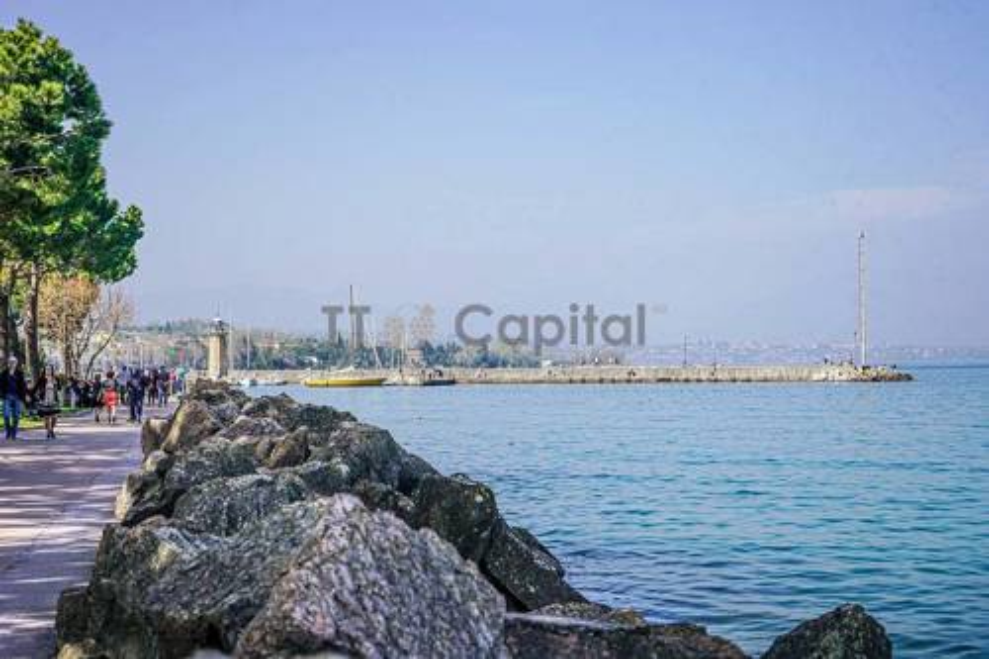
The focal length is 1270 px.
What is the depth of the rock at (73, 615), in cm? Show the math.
Opposite edges: (71, 586), (71, 643)
Real size ≈ 34.6 cm
Size in the image = 643 − 586 = 57 px
Distance from the camera = focal length × real size ÷ size in the image = 1270 × 34.6 ÷ 57 = 770.9 cm
